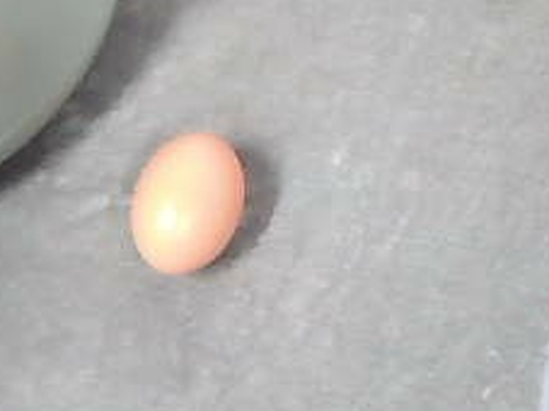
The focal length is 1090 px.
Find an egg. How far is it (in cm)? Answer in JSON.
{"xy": [189, 194], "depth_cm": 41.0}
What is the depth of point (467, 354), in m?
0.390
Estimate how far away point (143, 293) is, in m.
0.434
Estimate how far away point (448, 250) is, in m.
0.411
